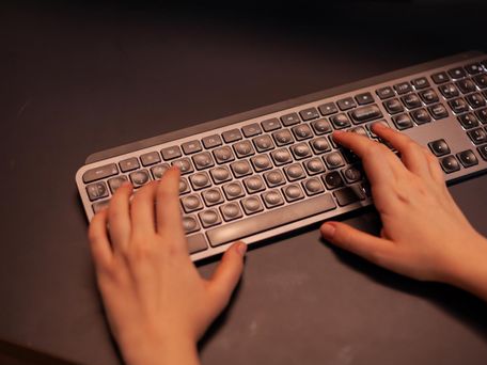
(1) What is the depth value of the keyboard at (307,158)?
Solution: 29.8 inches
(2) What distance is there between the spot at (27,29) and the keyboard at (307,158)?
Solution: 12.8 inches
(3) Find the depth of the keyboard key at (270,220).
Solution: 28.5 inches
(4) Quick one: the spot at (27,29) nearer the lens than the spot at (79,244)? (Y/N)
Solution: N
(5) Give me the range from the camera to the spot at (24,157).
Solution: 30.1 inches
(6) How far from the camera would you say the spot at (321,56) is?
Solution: 33.4 inches
